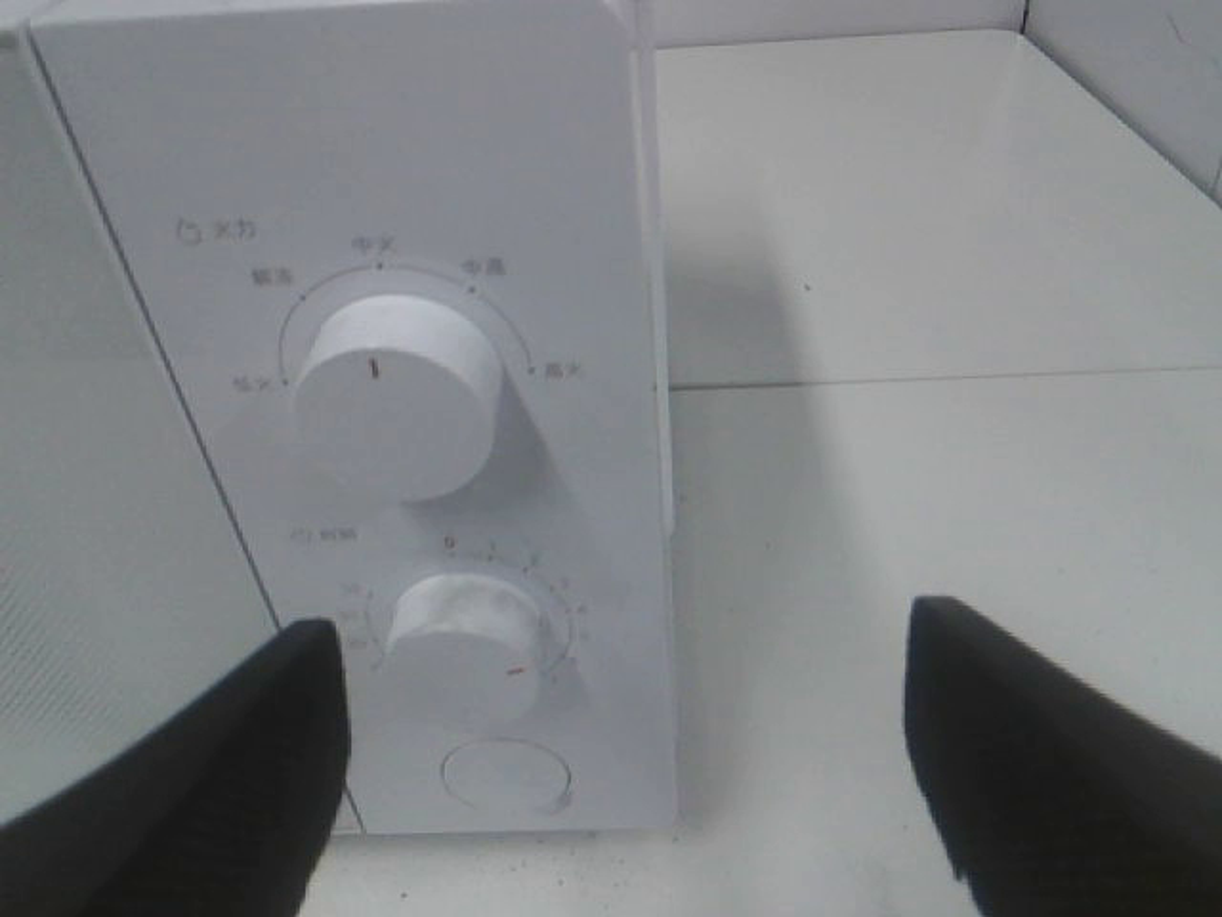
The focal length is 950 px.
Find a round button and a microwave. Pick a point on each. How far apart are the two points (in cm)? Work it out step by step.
Round button: at (396, 392), depth ≈ 16.5 cm
Microwave: at (333, 323), depth ≈ 16.9 cm
Offset in the image plane ≈ 1.7 cm
Depth offset = 16.9 − 16.5 = 0.4 cm
Straight-line distance = √(offset in the image plane² + depth offset²) = √(1.7² + 0.4²) = 1.7 cm
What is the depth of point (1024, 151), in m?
0.692
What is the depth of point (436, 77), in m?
0.147
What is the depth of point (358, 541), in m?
0.206
